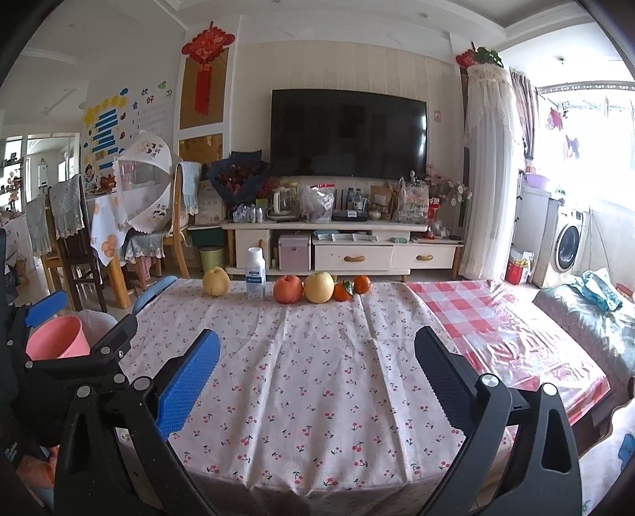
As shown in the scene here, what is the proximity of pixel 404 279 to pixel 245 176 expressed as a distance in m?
1.38

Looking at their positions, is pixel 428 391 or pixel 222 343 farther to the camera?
pixel 222 343

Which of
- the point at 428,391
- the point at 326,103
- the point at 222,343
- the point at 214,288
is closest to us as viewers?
the point at 428,391

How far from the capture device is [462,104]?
1559 millimetres

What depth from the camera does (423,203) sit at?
161.4 centimetres

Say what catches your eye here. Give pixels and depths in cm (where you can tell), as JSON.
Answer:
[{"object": "pink bin", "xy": [57, 337]}, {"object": "red checked cloth", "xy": [495, 317], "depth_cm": 52.9}]

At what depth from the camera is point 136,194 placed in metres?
1.25

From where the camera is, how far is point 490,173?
1.38 m

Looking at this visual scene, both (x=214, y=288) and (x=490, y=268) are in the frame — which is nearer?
(x=214, y=288)

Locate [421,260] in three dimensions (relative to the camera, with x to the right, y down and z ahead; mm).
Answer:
(764, -14, 1729)

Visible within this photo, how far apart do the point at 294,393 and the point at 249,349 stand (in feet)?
0.47

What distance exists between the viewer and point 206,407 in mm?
301

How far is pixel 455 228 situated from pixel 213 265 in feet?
6.57

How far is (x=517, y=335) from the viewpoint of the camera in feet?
1.45

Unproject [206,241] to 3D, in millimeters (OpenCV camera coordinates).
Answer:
(-855, -164, 1702)

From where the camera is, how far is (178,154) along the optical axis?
166.2 cm

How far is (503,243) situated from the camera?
4.995 ft

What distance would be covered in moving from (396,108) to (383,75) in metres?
0.34
